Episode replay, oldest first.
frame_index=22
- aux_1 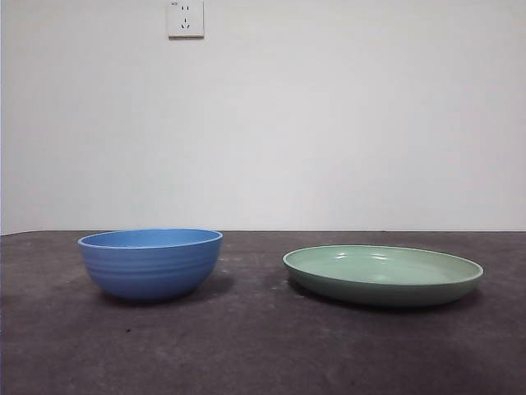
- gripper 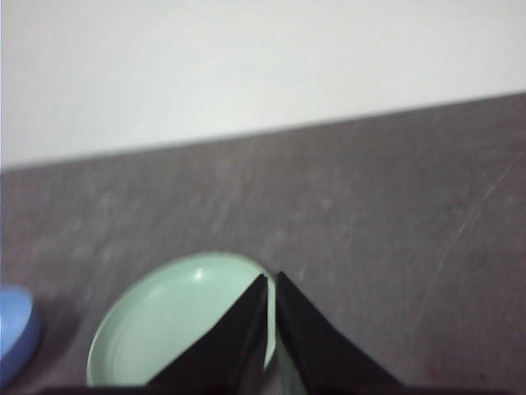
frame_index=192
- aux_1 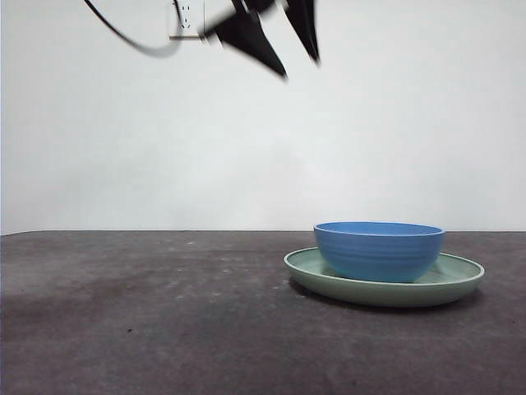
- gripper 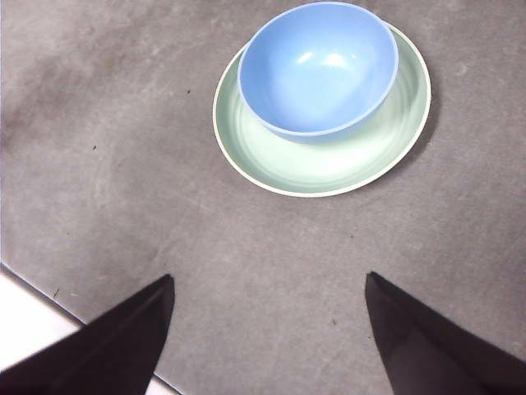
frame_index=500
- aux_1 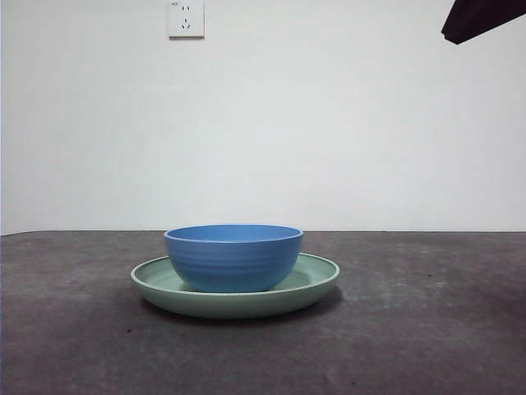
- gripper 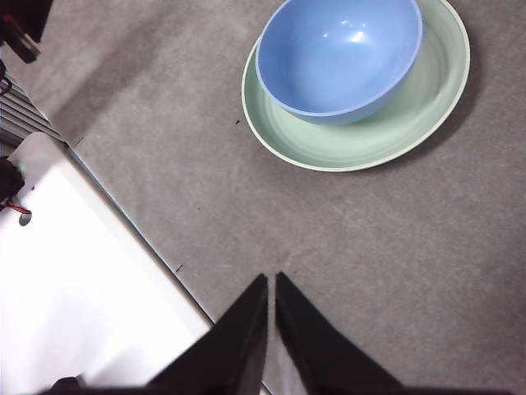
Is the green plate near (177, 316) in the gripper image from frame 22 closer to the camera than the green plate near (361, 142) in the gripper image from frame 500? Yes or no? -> no
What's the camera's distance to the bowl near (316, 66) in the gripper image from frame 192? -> 38.7 cm
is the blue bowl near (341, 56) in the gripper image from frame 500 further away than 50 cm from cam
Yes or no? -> no
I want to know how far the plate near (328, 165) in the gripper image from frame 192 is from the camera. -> 34.2 cm
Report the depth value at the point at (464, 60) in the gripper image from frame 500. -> 29.7 cm
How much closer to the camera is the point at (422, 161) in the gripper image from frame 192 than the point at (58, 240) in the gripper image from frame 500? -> 8.5 cm
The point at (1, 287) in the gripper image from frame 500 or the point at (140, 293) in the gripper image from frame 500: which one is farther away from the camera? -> the point at (1, 287) in the gripper image from frame 500
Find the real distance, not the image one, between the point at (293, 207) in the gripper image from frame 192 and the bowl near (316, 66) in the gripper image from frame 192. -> 15.5 cm
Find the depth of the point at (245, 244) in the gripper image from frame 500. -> 33.8 cm
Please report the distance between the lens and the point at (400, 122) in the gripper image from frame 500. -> 31.4 cm
